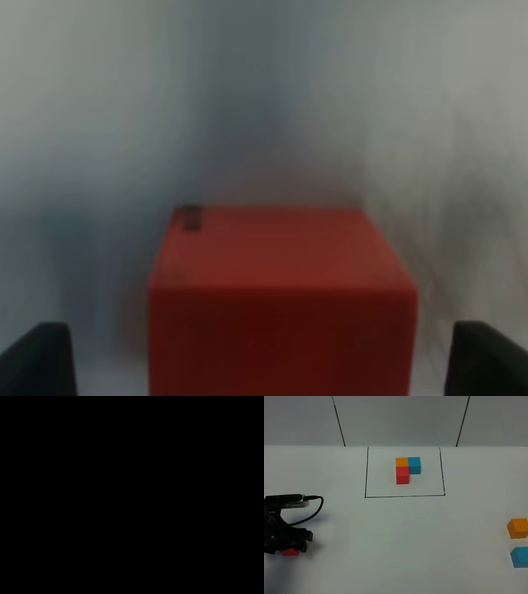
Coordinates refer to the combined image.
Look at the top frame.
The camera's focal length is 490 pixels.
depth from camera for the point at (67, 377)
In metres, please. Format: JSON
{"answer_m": 0.110}
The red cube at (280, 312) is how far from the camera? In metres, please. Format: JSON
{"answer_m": 0.085}
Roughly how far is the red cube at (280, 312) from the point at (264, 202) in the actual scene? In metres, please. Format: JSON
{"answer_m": 0.032}
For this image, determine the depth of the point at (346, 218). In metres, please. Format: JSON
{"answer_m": 0.109}
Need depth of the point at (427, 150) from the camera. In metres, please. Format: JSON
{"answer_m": 0.108}
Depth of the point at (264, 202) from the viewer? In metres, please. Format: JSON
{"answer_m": 0.111}
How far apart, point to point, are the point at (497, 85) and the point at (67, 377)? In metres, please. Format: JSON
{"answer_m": 0.112}
